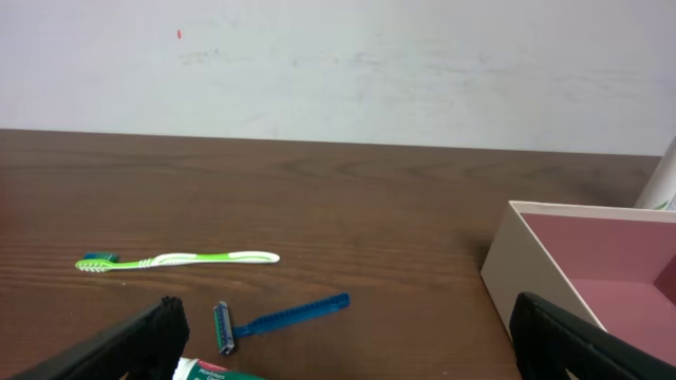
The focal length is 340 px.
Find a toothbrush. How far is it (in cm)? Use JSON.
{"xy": [101, 263], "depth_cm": 32.7}
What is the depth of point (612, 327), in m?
0.308
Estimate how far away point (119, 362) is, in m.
0.064
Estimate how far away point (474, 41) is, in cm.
54.8
